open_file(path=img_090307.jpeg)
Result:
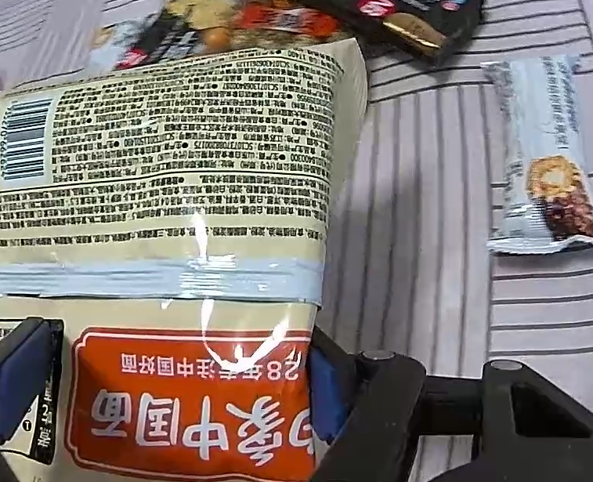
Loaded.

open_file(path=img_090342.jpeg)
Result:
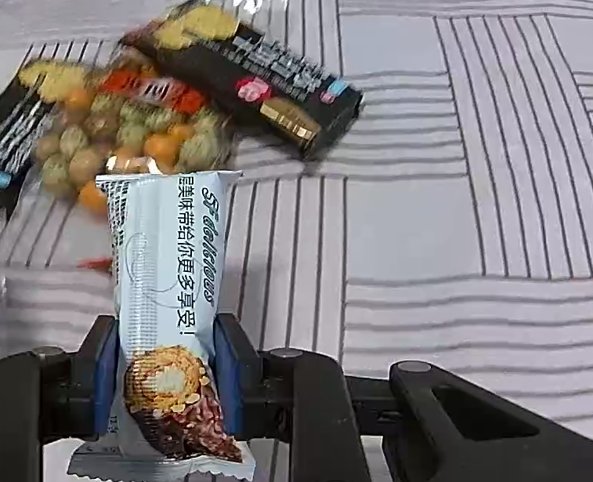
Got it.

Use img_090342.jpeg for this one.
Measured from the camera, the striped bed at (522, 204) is 10.3 inches away.
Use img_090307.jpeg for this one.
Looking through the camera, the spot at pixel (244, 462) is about 4.7 inches away.
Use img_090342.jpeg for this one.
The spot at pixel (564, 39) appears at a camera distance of 12.9 inches.
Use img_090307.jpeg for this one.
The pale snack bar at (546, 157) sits 8.1 inches from the camera.
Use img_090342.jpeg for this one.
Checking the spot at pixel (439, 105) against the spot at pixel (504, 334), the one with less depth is the spot at pixel (504, 334).
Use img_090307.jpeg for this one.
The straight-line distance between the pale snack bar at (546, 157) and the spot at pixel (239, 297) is 5.5 inches.
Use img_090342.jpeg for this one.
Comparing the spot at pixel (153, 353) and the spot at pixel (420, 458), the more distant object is the spot at pixel (153, 353).
